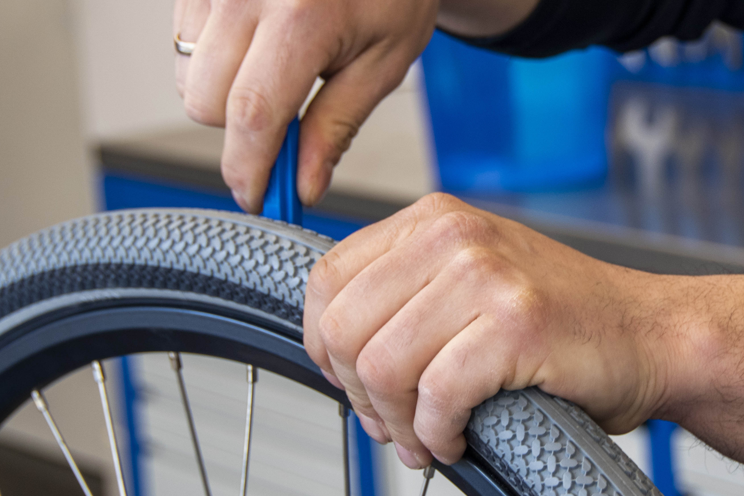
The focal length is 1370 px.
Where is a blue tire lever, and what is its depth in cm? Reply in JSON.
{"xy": [285, 180], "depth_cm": 39.4}
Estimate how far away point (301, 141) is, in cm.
39.8
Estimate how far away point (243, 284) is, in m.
0.340
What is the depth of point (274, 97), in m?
0.379
